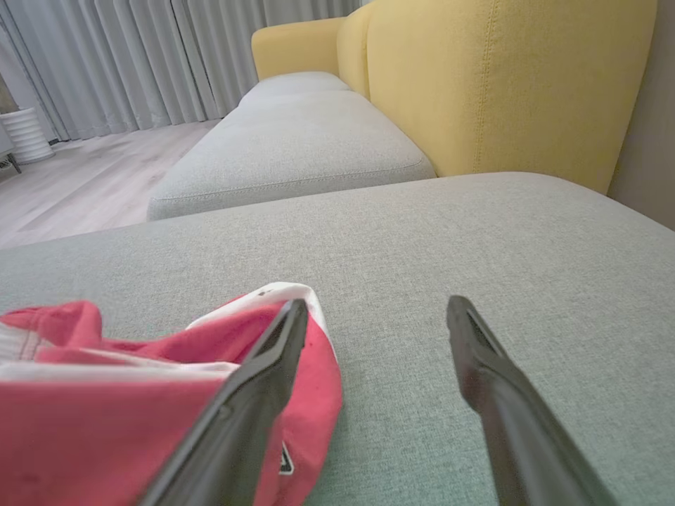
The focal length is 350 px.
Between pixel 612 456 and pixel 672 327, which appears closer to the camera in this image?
pixel 612 456

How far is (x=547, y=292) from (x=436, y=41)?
60.7 cm

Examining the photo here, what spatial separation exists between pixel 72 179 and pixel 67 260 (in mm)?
2319

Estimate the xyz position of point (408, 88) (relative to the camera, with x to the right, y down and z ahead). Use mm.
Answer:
(180, -410, 887)

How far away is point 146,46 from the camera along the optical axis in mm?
3232

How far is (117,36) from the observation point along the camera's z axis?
319.1 cm

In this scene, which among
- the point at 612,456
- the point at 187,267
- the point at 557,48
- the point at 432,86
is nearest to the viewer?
the point at 612,456

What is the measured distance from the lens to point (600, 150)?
585 millimetres

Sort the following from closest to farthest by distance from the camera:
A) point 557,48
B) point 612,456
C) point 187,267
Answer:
point 612,456
point 187,267
point 557,48

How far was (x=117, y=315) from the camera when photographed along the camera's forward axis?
0.863ft

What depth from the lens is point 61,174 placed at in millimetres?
2385

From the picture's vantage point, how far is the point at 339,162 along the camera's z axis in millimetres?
662

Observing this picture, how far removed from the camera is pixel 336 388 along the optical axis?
0.548ft

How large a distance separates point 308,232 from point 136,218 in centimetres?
144.0

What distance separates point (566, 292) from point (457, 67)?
0.50m

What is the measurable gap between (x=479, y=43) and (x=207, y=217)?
473 mm

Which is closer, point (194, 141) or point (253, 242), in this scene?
point (253, 242)

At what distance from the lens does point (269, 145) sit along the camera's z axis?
75.3 cm

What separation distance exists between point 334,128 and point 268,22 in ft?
9.85

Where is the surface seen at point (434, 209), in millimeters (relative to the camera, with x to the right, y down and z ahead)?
(102, -46, 364)

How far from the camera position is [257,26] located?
3.23 m

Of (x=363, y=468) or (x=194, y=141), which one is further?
(x=194, y=141)

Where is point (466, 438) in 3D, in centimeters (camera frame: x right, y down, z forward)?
(6.1, 8.8, 15.3)
